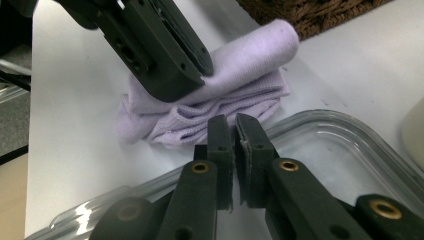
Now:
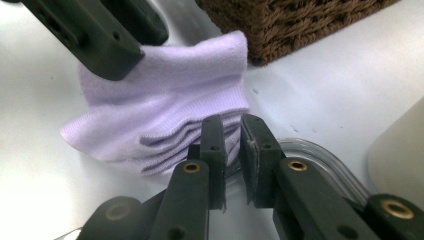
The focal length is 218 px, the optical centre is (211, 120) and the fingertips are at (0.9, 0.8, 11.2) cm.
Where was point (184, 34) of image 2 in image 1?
[212, 17]
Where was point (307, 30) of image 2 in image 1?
[337, 10]
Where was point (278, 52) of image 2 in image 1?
[307, 32]
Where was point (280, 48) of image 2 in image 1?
[309, 28]
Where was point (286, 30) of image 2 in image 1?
[317, 8]
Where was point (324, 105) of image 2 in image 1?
[354, 81]
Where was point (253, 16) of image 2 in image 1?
out of view
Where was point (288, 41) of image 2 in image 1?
[317, 21]
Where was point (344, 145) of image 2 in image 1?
[376, 117]
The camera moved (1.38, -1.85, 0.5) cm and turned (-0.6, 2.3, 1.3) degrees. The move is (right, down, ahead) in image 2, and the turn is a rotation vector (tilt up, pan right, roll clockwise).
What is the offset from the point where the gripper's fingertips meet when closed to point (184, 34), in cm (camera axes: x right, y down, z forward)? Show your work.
Same point in image 1: (212, 17)
Lens distortion: small
Corrected for the turn = (212, 17) rotated by (0.6, -2.3, -1.3) degrees = (201, 14)
Shift in y = 14 - 34 = -20 px
Pixels from centre = 14 - 120 = -106 px
Depth = (focal length * move down - pixels from centre * move ahead) / shift = (218 * (-1.85) - (-106) * 0.5) / (-20) = (-403.3 - (-53)) / (-20) = -350.3 / (-20) = 17.5 cm
Right of the camera = (x - centre x) * depth / focal length = (184 - 211) * 17.5 / 218 = -2.2 cm
Down from the camera = (y - centre y) * depth / focal length = (34 - 120) * 17.5 / 218 = -6.9 cm
From the fingertips = (right, down, depth) - fingertips = (-2.2, -6.9, 17.5) - (0.9, 0.8, 11.2) = (-3.1, -7.7, 6.3) cm
Between the fingers? no
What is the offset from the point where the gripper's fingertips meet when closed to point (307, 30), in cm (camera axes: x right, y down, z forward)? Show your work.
Same point in image 1: (337, 10)
Lens distortion: small
Corrected for the turn = (337, 10) rotated by (0.6, -2.3, -1.3) degrees = (324, 7)
Shift in y = 7 - 30 = -23 px
Pixels from centre = 7 - 120 = -113 px
Depth = (focal length * move down - pixels from centre * move ahead) / shift = (218 * (-1.85) - (-113) * 0.5) / (-23) = (-403.3 - (-56.5)) / (-23) = -346.8 / (-23) = 15.1 cm
Right of the camera = (x - centre x) * depth / focal length = (307 - 211) * 15.1 / 218 = 6.6 cm
Down from the camera = (y - centre y) * depth / focal length = (30 - 120) * 15.1 / 218 = -6.2 cm
From the fingertips = (right, down, depth) - fingertips = (6.6, -6.2, 15.1) - (0.9, 0.8, 11.2) = (5.7, -7.0, 3.9) cm
Between the fingers? no
